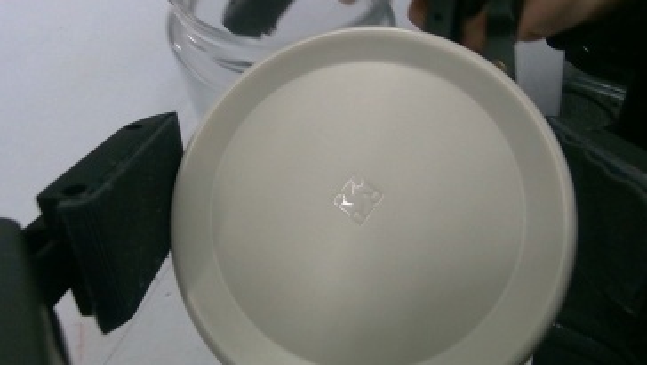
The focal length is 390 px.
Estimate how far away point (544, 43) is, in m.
0.34
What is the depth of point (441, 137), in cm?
7.9
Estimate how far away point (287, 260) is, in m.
0.08
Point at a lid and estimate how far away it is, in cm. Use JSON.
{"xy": [374, 209], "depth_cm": 7.8}
